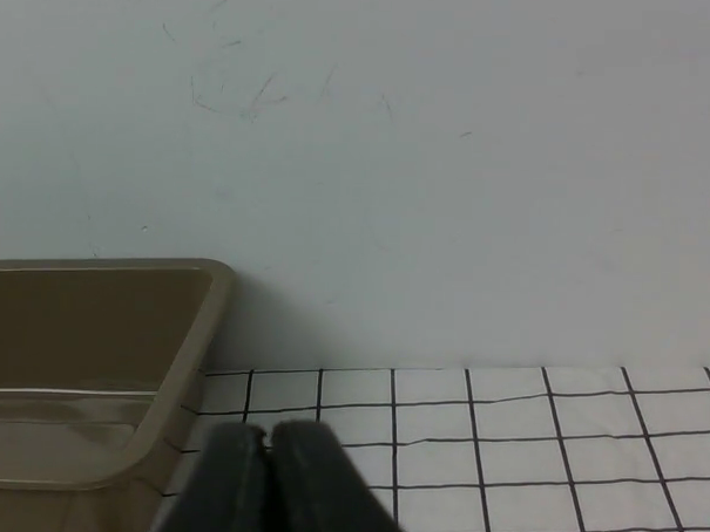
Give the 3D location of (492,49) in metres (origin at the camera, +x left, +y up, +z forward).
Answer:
(-0.079, 0.125, 0.623)

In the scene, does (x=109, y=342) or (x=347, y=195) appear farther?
(x=109, y=342)

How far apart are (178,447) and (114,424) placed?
7.4cm

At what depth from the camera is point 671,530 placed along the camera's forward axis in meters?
0.580

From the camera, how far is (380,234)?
2.253ft

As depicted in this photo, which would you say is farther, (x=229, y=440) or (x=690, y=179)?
(x=690, y=179)

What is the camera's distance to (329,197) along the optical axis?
0.677 meters

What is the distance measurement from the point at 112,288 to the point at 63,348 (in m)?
0.061

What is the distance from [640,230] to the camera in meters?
0.668

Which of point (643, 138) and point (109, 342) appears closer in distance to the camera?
point (643, 138)

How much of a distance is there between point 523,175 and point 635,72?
0.086 m

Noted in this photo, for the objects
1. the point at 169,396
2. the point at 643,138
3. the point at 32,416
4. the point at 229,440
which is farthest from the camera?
the point at 32,416

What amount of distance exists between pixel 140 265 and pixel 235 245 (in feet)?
0.214

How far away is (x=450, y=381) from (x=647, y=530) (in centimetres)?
17.0

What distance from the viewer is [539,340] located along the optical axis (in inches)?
27.99

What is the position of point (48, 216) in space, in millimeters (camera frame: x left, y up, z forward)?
(207, 34, 704)

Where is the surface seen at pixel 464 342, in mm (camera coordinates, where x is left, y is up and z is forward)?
(-71, -51, 718)

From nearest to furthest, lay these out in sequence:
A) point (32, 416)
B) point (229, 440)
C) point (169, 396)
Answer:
1. point (229, 440)
2. point (169, 396)
3. point (32, 416)

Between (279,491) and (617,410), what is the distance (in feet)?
1.968

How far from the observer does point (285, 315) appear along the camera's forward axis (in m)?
0.722

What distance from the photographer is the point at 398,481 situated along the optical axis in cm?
62.8

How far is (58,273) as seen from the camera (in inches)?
27.83

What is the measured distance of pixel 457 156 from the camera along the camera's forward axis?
0.656 m
